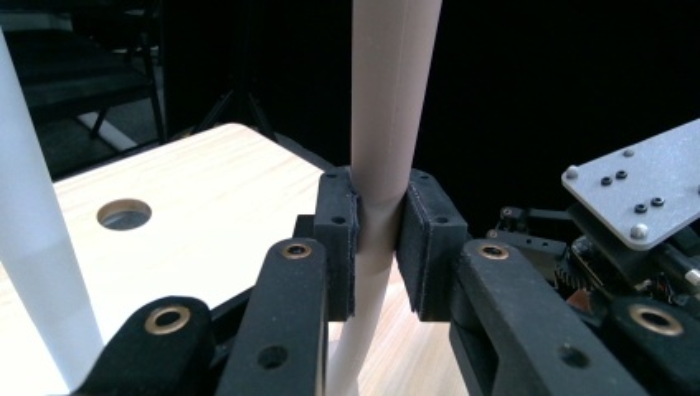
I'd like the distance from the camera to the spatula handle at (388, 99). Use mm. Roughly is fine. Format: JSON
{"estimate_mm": 80}

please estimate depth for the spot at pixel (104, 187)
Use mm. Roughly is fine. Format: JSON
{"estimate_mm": 396}

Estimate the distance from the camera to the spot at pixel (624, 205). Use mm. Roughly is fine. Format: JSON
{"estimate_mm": 162}

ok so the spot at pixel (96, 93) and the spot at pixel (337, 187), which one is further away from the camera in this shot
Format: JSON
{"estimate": "spot at pixel (96, 93)"}

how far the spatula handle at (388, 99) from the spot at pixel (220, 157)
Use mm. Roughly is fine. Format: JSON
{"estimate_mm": 462}

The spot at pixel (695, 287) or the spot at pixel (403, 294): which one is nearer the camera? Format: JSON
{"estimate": "spot at pixel (695, 287)"}

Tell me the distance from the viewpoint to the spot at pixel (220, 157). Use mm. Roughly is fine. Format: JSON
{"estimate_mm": 501}

